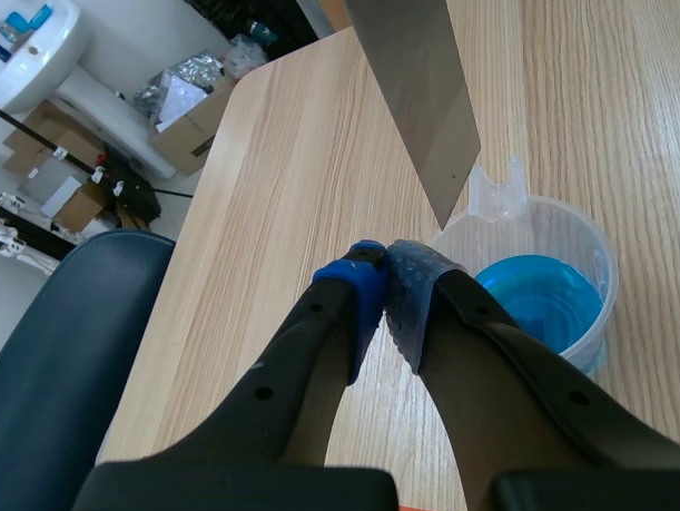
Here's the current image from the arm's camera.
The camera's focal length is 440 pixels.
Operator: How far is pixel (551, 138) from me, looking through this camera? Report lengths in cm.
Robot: Roughly 33.2 cm
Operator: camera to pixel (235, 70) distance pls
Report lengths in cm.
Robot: Roughly 202.9 cm
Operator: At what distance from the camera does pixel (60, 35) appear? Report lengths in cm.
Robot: Roughly 174.0 cm
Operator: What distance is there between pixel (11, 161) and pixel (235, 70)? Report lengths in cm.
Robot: Roughly 112.7 cm
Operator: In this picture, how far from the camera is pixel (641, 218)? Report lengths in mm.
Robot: Roughly 270 mm
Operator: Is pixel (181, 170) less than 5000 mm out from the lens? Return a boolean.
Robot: True
